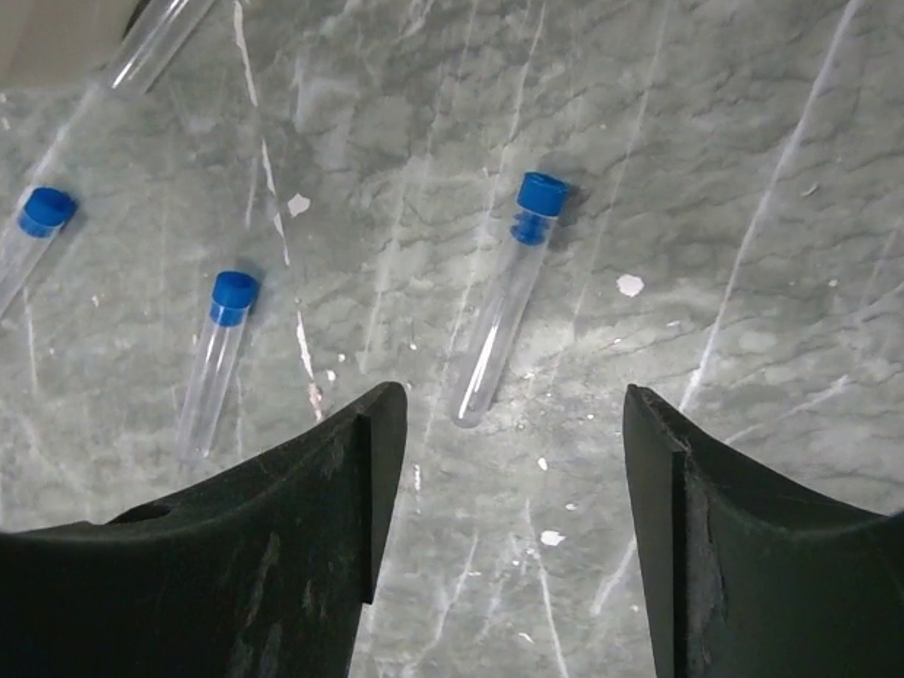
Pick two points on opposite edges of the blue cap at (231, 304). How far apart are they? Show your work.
Real span ≈ 1.9 cm
Opposite edges: (226, 326), (239, 272)
Span in the image = sqrt((239 - 226)^2 + (326 - 272)^2) = 56 px
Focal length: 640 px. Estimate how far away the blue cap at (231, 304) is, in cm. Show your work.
Depth = focal length * real span / span in the image = 640 * 1.9 / 56 = 21.7 cm
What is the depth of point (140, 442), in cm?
26.2
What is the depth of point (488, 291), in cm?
20.0
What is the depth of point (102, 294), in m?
0.244
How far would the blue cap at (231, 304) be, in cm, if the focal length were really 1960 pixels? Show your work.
Depth = focal length * real span / span in the image = 1960 * 1.9 / 56 = 66.5 cm
